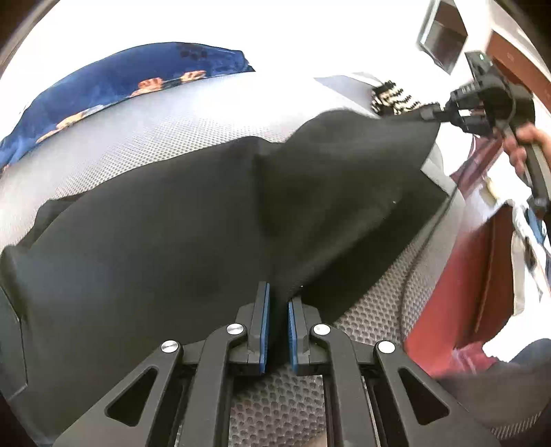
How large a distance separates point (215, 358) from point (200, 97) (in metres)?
0.420

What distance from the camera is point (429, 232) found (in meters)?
0.221

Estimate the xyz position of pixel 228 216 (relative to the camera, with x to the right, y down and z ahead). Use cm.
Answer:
(-3.7, -1.0, 16.0)

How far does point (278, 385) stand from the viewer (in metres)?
0.111

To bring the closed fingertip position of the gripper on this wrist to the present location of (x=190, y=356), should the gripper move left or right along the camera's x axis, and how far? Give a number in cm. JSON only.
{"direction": "left", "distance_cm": 3.1}

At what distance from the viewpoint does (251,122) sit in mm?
286

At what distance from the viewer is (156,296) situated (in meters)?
0.117

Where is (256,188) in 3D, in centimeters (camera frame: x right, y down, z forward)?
(-1.8, -3.5, 17.9)

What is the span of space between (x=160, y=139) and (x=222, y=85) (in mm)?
252

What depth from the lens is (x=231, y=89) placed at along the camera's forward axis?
1.217ft

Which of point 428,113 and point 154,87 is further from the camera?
point 154,87

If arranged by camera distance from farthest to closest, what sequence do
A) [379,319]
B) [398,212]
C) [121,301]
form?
[398,212] > [379,319] > [121,301]

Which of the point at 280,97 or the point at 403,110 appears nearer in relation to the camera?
the point at 280,97

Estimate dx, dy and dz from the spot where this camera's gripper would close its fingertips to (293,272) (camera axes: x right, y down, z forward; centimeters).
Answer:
(1.1, -0.7, 0.4)

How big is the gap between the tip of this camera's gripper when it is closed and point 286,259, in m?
0.020

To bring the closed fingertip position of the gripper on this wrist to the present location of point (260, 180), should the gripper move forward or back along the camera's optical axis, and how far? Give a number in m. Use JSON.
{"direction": "forward", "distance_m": 0.053}

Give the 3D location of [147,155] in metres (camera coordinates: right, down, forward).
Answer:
(-0.157, -0.090, 0.212)

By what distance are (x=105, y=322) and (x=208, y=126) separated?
10.57 inches

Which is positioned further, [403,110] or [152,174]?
[403,110]

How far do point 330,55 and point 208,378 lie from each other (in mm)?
914

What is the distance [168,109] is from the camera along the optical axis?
0.291m

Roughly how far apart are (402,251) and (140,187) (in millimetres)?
264

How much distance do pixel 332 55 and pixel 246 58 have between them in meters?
0.370

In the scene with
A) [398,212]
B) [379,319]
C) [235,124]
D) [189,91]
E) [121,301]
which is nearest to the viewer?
[121,301]

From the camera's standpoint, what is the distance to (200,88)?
36.0cm

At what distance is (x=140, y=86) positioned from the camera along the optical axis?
0.305 m

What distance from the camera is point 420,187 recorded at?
0.272 metres
